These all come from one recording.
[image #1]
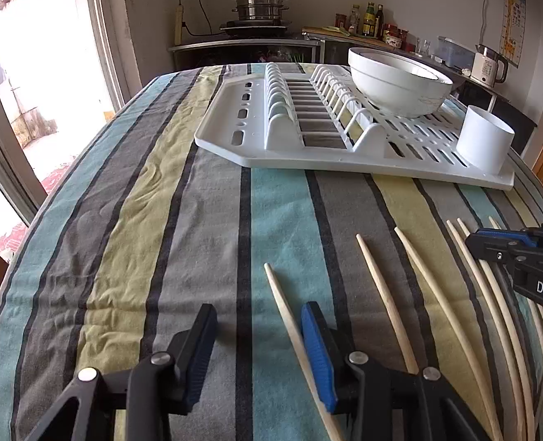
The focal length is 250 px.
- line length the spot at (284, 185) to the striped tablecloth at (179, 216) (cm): 8.2
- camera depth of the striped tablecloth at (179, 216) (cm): 17.1
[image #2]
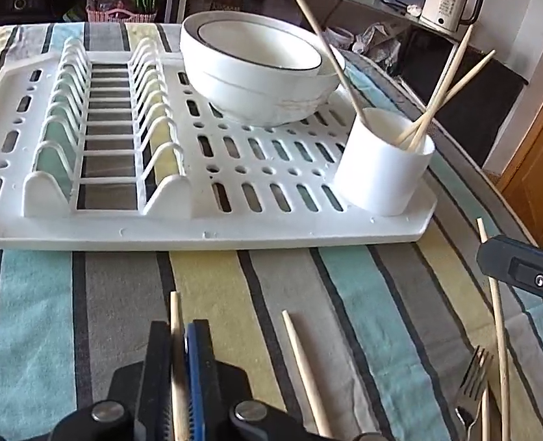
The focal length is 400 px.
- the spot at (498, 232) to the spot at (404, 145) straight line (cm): 17.2
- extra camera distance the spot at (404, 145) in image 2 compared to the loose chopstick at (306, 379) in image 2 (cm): 11.4
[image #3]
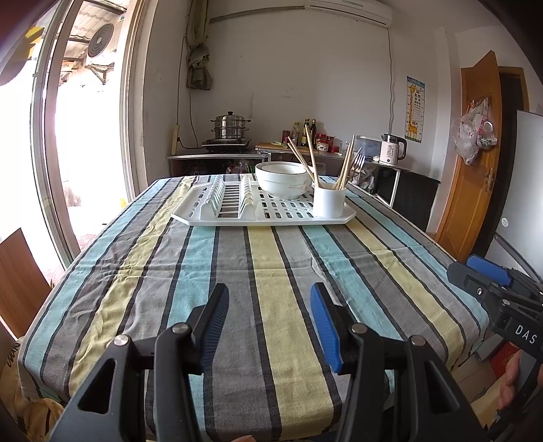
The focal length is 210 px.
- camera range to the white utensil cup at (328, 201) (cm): 40.6
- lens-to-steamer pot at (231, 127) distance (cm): 139.2
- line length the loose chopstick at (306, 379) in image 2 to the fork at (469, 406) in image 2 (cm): 12.4
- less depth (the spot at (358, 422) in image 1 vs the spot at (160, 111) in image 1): spot at (358, 422) in image 1
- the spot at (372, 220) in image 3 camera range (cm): 45.6
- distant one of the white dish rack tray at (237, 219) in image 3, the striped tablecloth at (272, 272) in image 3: white dish rack tray
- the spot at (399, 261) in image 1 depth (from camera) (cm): 14.7
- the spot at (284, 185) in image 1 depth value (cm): 19.3
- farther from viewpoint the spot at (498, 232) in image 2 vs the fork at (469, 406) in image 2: spot at (498, 232) in image 2
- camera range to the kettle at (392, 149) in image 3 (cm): 125.3
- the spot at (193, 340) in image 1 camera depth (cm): 8.1
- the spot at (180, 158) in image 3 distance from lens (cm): 134.1
